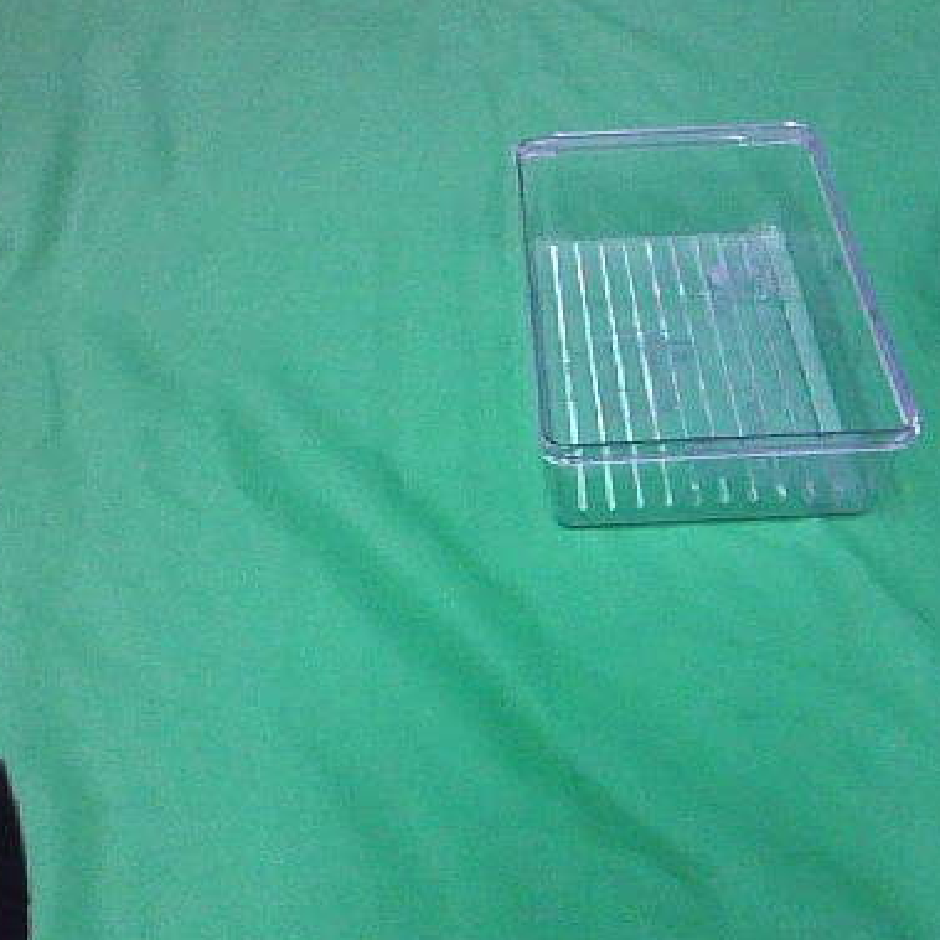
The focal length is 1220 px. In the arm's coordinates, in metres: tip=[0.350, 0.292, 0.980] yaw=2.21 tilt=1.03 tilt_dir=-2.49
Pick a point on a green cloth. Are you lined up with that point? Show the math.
Green cloth: at (472, 829)
Spot straight below the gripper: below the picture
Error right in the picture ≈ -0.011 m
Error up in the picture ≈ 0.111 m
Picture right, in the arm's axes = (cos(yaw), sin(yaw)) = (cos(2.21), sin(2.21)) = (-0.597, 0.803)
Picture up, in the arm's axes = (-sin(yaw), cos(yaw)) = (-0.803, -0.597)
Move = error right × picture right + error up × picture up = -0.011 × (-0.597, 0.803) + 0.111 × (-0.803, -0.597) = (-0.083, -0.075) m
Goal = tip + move = (0.350, 0.292) + (-0.083, -0.075) = (0.267, 0.217) m
Length of the move = √((-0.083)² + (-0.075)²) = 0.112 m
Lined up (within 0.02 m)? 0.112 ≥ 0.02, so no
